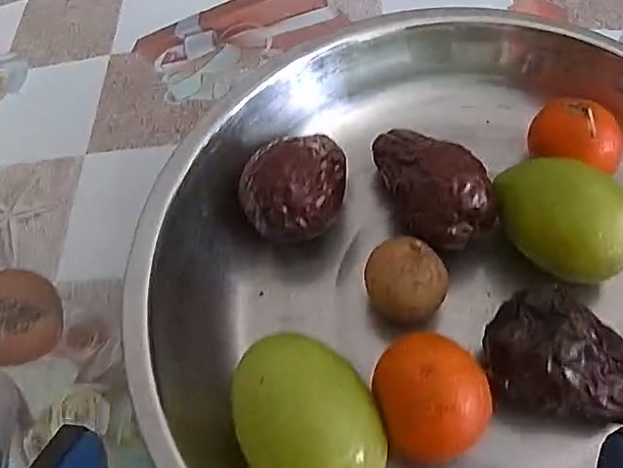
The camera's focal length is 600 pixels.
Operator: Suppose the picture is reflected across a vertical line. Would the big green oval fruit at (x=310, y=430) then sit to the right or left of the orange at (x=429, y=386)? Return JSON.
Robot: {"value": "right"}
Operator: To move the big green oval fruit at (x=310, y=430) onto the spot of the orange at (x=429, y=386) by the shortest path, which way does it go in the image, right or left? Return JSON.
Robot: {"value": "right"}
